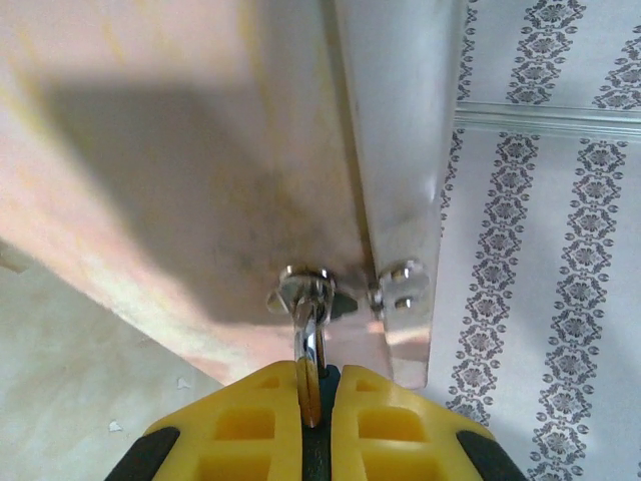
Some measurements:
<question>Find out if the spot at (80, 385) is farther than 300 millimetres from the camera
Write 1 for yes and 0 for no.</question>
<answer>0</answer>
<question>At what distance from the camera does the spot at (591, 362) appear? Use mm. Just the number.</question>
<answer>612</answer>
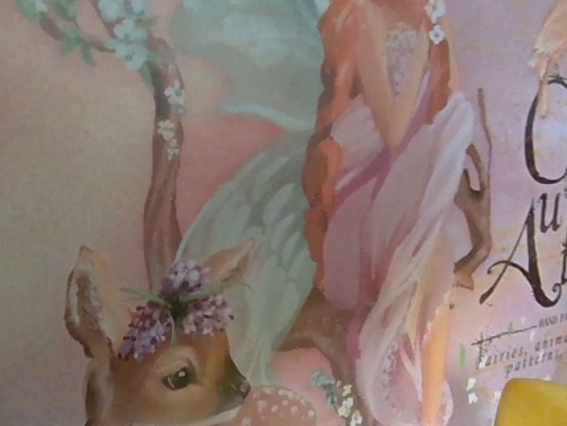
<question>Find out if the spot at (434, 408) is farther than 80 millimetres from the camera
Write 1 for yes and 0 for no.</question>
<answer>1</answer>
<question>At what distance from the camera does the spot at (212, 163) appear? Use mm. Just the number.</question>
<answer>80</answer>
